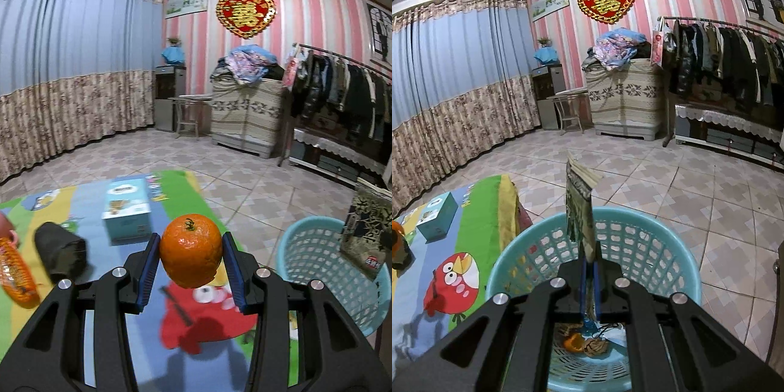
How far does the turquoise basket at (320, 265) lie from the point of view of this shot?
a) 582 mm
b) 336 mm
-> b)
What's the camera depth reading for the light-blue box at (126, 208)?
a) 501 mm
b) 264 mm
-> b)
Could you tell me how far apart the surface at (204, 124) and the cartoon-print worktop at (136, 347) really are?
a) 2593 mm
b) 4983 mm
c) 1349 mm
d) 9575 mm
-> a)
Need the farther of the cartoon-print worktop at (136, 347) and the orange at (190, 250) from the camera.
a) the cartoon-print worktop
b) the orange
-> a)
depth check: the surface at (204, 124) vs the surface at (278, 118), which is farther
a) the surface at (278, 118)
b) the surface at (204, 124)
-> b)
